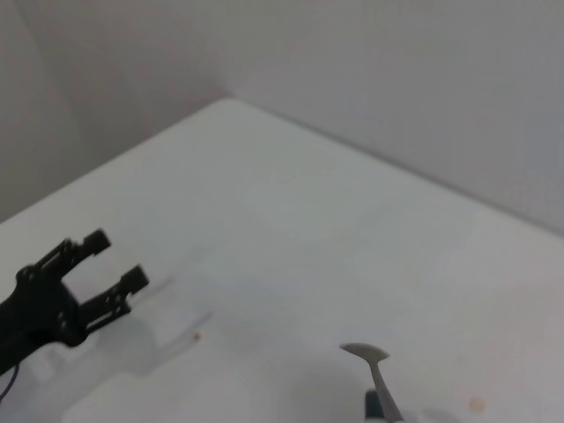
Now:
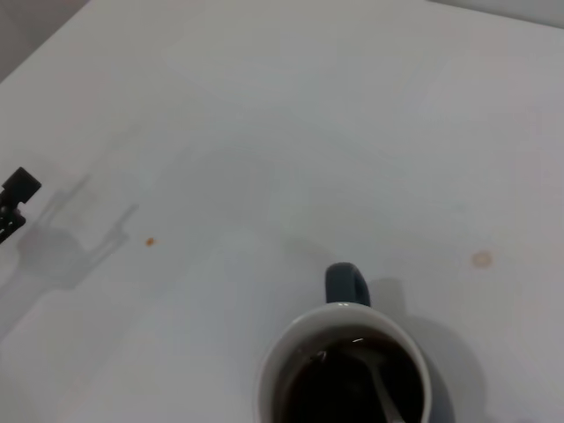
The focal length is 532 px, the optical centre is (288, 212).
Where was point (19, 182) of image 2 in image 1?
[134, 276]
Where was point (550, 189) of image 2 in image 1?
[539, 366]
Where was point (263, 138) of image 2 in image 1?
[311, 275]
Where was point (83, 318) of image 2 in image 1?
[138, 398]
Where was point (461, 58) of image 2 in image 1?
[478, 246]
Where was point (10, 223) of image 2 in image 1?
[118, 309]
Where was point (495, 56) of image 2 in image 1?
[505, 250]
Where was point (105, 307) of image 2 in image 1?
[158, 393]
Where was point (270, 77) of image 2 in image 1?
[322, 226]
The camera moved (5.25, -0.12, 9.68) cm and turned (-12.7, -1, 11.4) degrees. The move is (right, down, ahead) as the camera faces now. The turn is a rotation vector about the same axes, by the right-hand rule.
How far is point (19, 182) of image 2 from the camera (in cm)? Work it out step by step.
Same point in image 1: (134, 276)
Lens distortion: small
Corrected for the turn = (134, 276) rotated by (12.7, 1, -11.4) degrees = (149, 186)
Parallax in x = 149 − 19 = 130 px
Pixels from centre = 149 − 288 = -139 px
Depth = (focal length × move right − pixels from centre × move ahead) / parallax = (532 × 5.25 − (-139) × 9.68) / 130 = (2793 − (-1345.52)) / 130 = 4138.52 / 130 = 31.8 cm
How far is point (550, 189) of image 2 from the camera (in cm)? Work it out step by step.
Same point in image 1: (539, 366)
Lens distortion: small
Corrected for the turn = (539, 366) rotated by (12.7, 1, -11.4) degrees = (557, 194)
Parallax in x = 557 − 550 = 7 px, too small to triangulate
Estimated depth ≈ 33.9 cm
